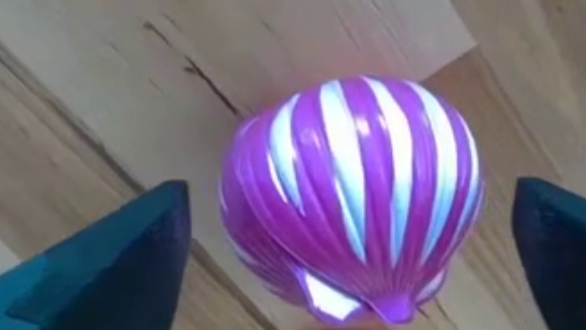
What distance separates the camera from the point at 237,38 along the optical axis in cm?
13.4

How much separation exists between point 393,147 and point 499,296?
8.6cm

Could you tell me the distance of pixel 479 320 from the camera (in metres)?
0.168

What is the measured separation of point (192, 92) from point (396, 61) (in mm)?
50

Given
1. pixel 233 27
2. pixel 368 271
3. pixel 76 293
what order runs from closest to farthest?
1. pixel 76 293
2. pixel 368 271
3. pixel 233 27

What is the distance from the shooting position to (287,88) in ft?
0.457

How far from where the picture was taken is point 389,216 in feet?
0.323

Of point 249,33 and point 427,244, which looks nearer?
point 427,244

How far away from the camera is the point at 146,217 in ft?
0.288

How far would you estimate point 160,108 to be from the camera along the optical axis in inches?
5.60

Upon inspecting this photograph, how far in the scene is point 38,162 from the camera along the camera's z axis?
149mm

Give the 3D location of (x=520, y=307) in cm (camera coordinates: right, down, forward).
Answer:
(6.4, 3.9, 16.6)

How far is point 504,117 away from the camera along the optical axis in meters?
0.141

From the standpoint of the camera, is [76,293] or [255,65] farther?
[255,65]

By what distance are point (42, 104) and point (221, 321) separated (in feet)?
0.253

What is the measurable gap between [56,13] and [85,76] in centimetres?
1.6

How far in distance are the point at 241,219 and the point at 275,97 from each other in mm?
39

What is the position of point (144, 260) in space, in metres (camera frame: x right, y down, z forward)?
(-0.021, 0.013, 0.085)

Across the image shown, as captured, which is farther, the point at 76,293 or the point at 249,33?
the point at 249,33

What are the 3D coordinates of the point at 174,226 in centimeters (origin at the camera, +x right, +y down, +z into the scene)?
(-1.9, 1.0, 9.7)

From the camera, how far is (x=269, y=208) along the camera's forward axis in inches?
4.11

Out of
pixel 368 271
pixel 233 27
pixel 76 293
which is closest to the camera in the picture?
pixel 76 293

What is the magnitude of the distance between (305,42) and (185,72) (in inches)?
1.17
